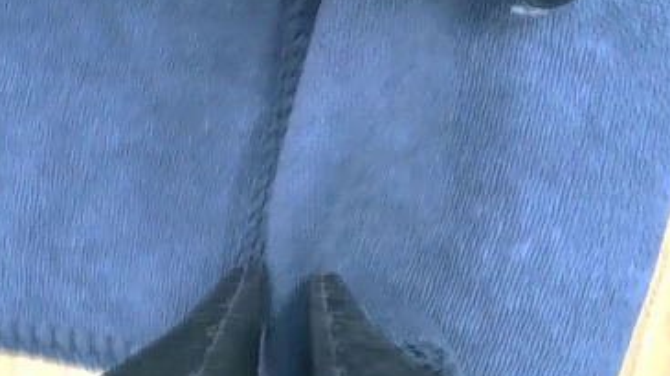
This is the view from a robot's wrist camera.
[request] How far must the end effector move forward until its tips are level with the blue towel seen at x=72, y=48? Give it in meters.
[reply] 0.052
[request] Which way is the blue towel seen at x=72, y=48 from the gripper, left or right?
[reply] left
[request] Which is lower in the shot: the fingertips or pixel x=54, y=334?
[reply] pixel x=54, y=334
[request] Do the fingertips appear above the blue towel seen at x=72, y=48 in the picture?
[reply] no
